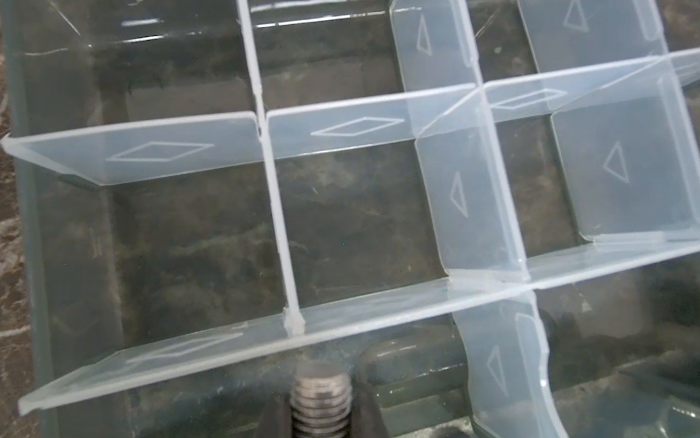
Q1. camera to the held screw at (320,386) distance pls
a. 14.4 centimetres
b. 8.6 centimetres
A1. b. 8.6 centimetres

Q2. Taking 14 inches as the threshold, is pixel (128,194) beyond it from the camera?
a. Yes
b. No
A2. b. No

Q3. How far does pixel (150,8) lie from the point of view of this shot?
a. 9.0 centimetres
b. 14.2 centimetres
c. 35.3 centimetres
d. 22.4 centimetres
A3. b. 14.2 centimetres

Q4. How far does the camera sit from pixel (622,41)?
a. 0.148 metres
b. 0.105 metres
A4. a. 0.148 metres

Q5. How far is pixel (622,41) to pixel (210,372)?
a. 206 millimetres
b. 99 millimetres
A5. a. 206 millimetres

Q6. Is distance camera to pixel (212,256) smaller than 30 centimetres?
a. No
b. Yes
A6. b. Yes

